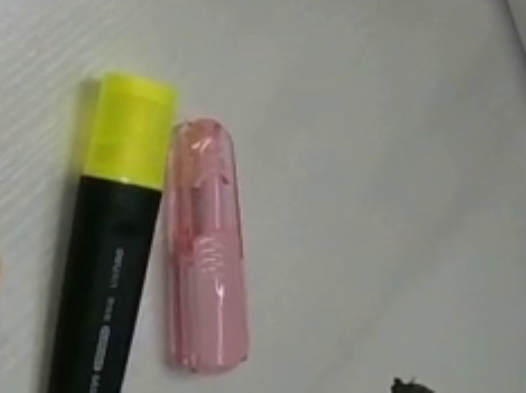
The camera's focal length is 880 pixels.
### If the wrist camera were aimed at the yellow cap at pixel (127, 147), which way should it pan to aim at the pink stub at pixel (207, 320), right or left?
Right

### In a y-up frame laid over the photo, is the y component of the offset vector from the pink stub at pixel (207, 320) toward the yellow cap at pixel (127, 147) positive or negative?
Positive

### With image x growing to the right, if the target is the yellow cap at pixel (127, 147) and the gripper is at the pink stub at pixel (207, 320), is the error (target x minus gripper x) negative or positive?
Negative

